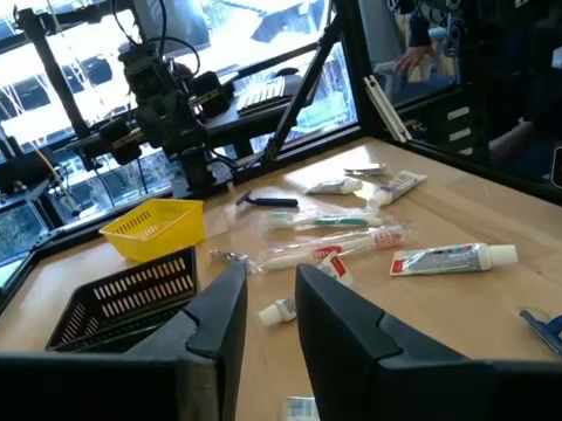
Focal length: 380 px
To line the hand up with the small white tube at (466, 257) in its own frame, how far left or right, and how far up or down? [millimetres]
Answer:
It's 194 mm right and 94 mm down in the gripper's frame.
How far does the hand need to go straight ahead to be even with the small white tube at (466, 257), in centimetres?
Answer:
It's 20.3 cm.
